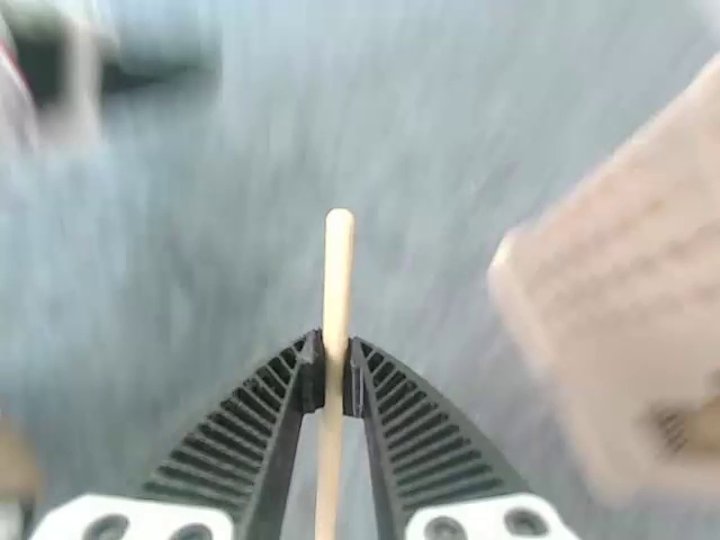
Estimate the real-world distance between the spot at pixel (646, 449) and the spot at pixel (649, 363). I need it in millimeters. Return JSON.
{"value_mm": 47}

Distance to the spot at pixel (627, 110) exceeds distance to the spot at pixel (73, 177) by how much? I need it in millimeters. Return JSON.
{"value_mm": 68}

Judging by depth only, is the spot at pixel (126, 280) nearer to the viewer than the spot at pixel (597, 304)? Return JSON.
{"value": false}

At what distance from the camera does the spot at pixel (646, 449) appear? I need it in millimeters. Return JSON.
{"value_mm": 223}

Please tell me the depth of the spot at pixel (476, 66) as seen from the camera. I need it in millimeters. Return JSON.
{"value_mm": 321}

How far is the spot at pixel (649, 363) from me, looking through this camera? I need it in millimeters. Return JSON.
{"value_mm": 202}

